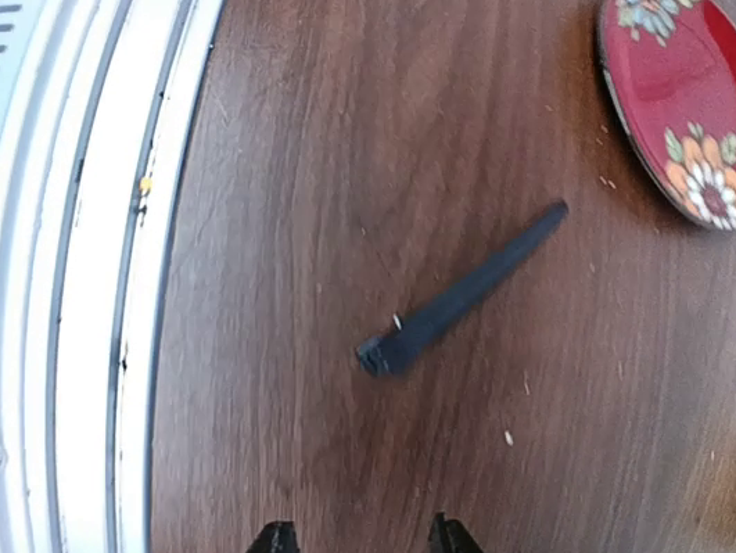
nearer the camera? the point at 234,430 or the red flowered plate at 689,99
point at 234,430
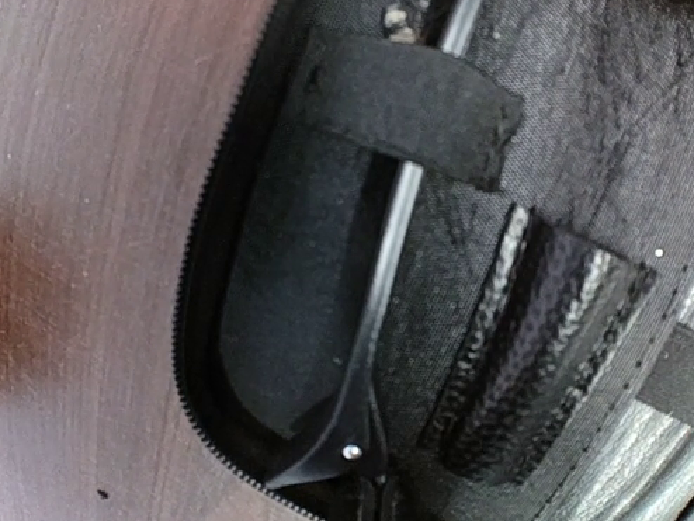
nearer the camera? the point at 7,436 or the point at 448,127
point at 448,127
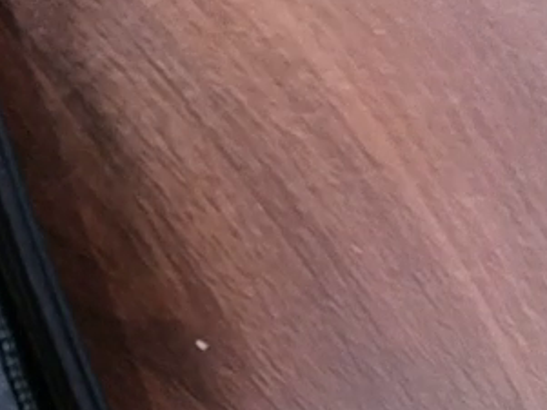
nearer the camera? the point at 529,124 or the point at 0,11
point at 0,11
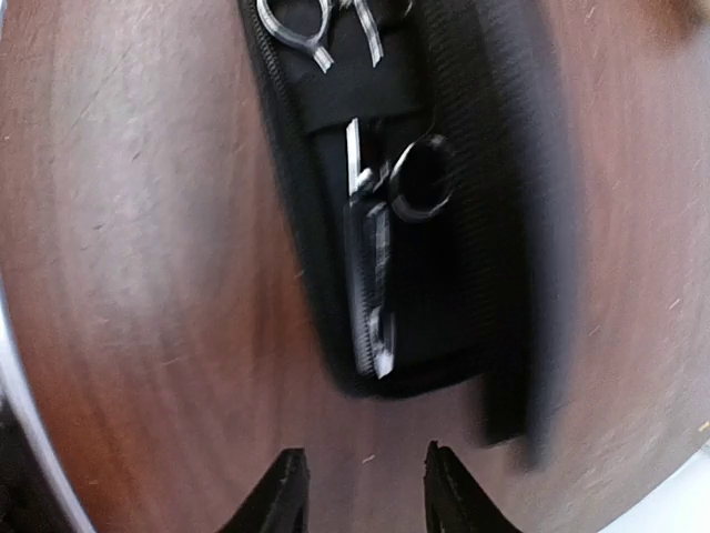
nearer the camera? the point at 555,91 or the point at 113,141
point at 113,141
